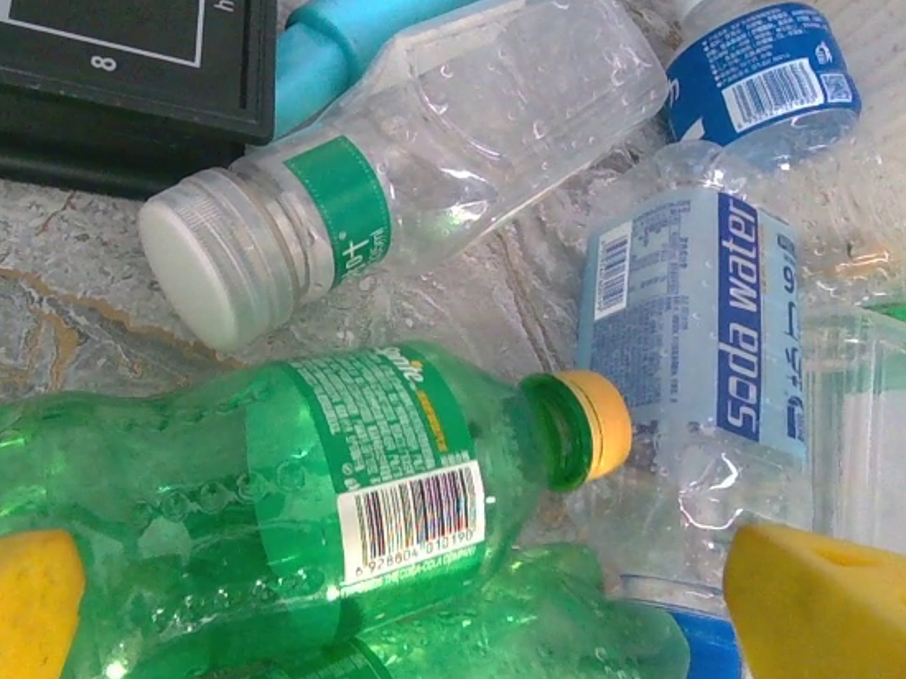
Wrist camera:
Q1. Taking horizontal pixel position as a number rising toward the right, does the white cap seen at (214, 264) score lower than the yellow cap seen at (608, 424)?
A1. yes

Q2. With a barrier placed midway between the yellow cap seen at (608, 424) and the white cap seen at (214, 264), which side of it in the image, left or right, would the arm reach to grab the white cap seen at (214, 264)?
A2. left

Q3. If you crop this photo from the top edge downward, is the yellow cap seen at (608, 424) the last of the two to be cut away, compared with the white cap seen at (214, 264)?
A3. yes

